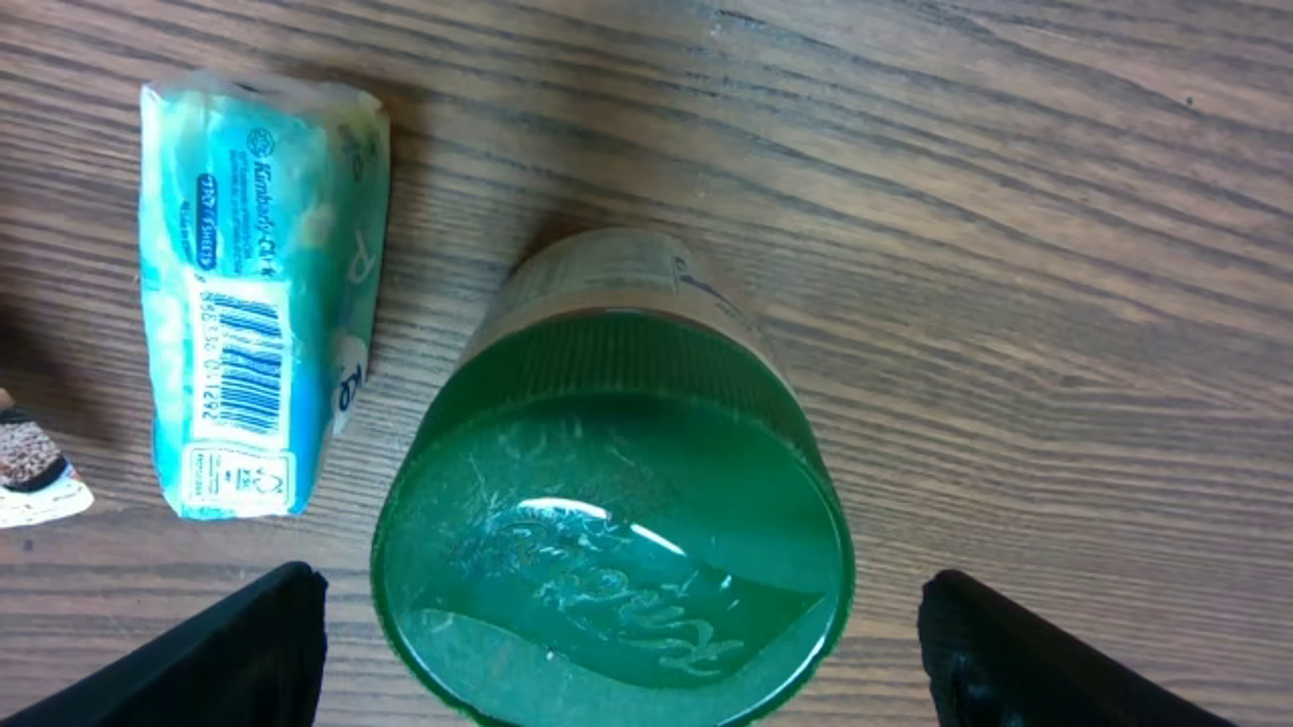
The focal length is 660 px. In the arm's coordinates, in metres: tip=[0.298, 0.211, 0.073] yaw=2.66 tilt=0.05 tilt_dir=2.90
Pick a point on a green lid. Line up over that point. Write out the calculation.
Green lid: pixel (613, 548)
Spot straight below the gripper: (638, 601)
Error right in the picture ≈ -0.004 m
Error up in the picture ≈ 0.014 m
Picture right, in the arm's axes = (cos(yaw), sin(yaw)) = (cos(2.66), sin(2.66)) = (-0.886, 0.463)
Picture up, in the arm's axes = (-sin(yaw), cos(yaw)) = (-0.463, -0.886)
Move = error right × picture right + error up × picture up = -0.004 × (-0.886, 0.463) + 0.014 × (-0.463, -0.886) = (-0.003, -0.014) m
New position = tip + move = (0.298, 0.211) + (-0.003, -0.014) = (0.295, 0.197) m
Distance to move = √((-0.003)² + (-0.014)²) = 0.014 m
Lined up before the move (within 0.02 m)? 0.014 < 0.02, so yes
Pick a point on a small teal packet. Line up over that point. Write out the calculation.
Small teal packet: pixel (267, 144)
Spot straight below the gripper: (638, 601)
Error right in the picture ≈ -0.055 m
Error up in the picture ≈ 0.060 m
Picture right, in the arm's axes = (cos(yaw), sin(yaw)) = (cos(2.66), sin(2.66)) = (-0.886, 0.463)
Picture up, in the arm's axes = (-sin(yaw), cos(yaw)) = (-0.463, -0.886)
Move = error right × picture right + error up × picture up = -0.055 × (-0.886, 0.463) + 0.060 × (-0.463, -0.886) = (0.021, -0.079) m
New position = tip + move = (0.298, 0.211) + (0.021, -0.079) = (0.319, 0.132) m
Distance to move = √(0.021² + (-0.079)²) = 0.082 m
Lined up before the move (within 0.02 m)? 0.082 ≥ 0.02, so no
